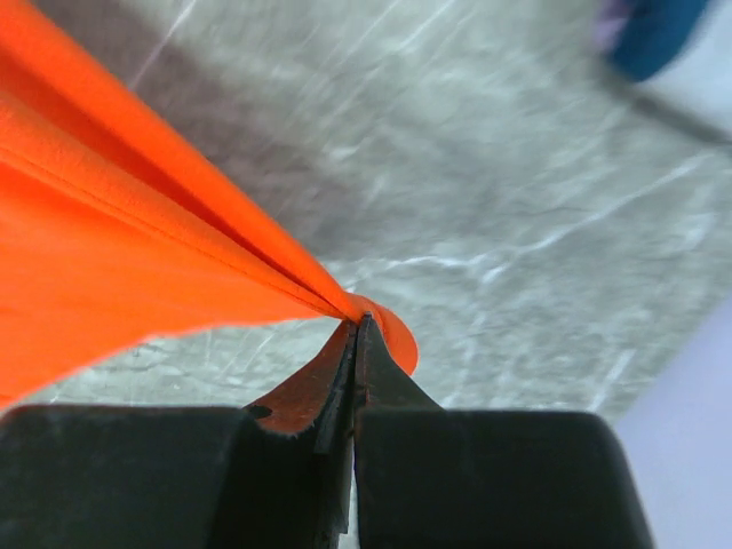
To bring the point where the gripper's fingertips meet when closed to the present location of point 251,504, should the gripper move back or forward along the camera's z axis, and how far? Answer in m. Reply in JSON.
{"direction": "back", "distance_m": 0.111}

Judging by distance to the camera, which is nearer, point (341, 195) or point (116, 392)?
point (341, 195)

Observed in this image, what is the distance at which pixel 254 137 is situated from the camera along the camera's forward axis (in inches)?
8.93

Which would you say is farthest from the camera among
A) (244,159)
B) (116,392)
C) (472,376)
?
(472,376)

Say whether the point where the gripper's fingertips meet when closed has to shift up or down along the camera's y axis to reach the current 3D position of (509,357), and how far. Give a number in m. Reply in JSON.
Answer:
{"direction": "down", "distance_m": 0.042}

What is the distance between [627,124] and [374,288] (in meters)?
0.175

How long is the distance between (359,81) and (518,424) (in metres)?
0.218

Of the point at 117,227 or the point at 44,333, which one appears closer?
the point at 117,227

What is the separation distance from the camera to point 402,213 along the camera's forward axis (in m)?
0.258

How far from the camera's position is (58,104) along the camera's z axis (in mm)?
173

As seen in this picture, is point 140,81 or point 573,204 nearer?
point 140,81

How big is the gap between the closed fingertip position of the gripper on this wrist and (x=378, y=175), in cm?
12.0

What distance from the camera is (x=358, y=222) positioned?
25.6cm

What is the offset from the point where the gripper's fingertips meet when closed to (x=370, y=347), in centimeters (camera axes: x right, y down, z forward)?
(0.4, 0.0, -3.5)

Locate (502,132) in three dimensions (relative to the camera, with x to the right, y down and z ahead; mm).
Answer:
(70, -77, 247)

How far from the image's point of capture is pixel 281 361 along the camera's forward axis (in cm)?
29.0

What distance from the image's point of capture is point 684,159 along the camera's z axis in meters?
0.272

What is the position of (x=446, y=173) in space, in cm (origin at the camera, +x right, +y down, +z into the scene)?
(4.0, -5.5, 25.2)

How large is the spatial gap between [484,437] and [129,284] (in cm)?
24.2

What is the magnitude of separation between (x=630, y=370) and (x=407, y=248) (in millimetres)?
215

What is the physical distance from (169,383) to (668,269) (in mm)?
341

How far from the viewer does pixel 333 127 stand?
0.758 feet

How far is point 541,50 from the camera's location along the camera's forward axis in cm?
23.1

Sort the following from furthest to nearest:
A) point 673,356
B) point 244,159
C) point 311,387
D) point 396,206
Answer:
point 673,356 → point 396,206 → point 244,159 → point 311,387

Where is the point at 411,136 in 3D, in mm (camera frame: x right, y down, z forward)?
(19, -72, 239)

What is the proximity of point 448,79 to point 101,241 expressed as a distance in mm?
190

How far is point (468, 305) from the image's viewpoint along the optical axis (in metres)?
0.294
